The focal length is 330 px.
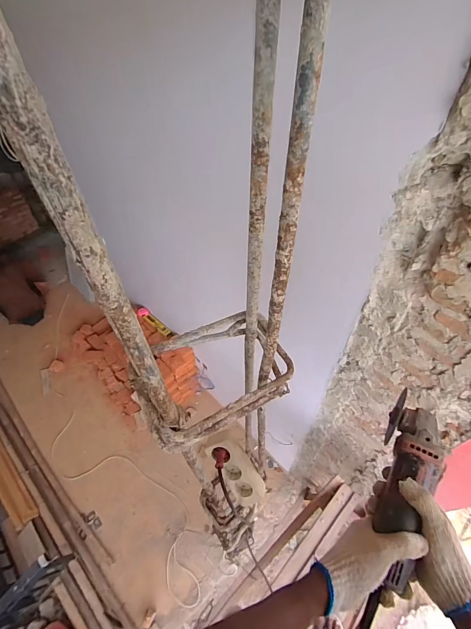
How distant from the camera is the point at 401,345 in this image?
996mm

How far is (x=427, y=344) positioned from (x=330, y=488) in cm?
81.3

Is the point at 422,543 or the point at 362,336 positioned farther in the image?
the point at 362,336

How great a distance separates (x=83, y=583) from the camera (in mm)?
1941

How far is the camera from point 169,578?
2.044 m

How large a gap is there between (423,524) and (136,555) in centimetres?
224.3

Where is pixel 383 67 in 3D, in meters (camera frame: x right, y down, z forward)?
(0.273, -0.455, 0.615)

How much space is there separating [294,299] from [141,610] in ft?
6.488

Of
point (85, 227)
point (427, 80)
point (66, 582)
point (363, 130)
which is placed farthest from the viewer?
point (66, 582)

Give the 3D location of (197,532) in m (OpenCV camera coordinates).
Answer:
(-0.250, 1.445, 2.211)

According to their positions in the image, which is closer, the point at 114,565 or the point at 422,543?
the point at 422,543

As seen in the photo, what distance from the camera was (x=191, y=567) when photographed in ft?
6.844

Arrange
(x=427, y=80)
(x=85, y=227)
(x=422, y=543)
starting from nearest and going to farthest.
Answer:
(x=85, y=227), (x=422, y=543), (x=427, y=80)

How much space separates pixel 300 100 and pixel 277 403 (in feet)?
6.663

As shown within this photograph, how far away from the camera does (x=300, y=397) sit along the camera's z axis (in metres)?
1.950

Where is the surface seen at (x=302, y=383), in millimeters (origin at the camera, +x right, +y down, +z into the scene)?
(393, 403, 1946)

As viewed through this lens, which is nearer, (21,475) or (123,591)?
(123,591)

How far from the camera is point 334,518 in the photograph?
1.268m

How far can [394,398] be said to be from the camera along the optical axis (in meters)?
1.160

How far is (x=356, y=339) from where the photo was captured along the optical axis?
1.113 m

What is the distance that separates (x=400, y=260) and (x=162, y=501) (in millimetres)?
2256

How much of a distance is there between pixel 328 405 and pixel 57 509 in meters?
1.938

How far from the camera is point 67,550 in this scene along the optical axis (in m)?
2.023
